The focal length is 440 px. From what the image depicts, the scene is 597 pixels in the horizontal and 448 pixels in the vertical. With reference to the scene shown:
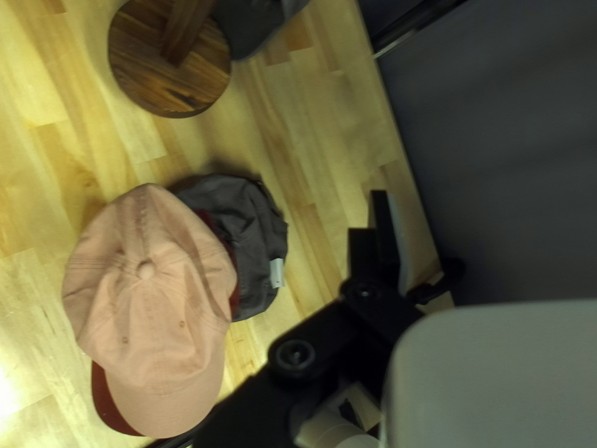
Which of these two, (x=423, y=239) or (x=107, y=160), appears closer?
(x=107, y=160)

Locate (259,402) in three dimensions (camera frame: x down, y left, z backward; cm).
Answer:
(3.5, 0.8, -8.7)

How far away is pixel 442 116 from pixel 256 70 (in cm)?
29.2

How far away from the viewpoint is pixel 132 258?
428 millimetres

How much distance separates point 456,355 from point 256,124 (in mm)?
596

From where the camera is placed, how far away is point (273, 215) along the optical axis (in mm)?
566

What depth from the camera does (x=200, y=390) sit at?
0.481 metres

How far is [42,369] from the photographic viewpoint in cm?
51.2

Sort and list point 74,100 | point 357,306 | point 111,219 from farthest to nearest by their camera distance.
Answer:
point 74,100, point 111,219, point 357,306

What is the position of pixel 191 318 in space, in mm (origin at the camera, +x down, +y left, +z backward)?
(96, 107, -450)

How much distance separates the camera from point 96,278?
0.446 meters

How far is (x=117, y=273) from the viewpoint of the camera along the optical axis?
431mm

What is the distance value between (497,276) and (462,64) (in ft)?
1.102

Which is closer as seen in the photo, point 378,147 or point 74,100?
point 74,100

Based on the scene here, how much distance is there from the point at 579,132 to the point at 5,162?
2.197ft

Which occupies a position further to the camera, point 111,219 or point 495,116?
point 495,116

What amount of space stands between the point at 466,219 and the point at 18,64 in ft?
2.134

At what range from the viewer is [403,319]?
9.1 centimetres

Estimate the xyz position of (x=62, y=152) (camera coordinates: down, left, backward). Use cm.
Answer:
(-8.4, 27.8, -53.8)

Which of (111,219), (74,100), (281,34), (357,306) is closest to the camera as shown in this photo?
(357,306)

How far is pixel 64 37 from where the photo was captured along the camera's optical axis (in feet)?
1.802

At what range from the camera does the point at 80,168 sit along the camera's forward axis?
54.2 centimetres

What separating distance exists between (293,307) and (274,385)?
1.839 ft
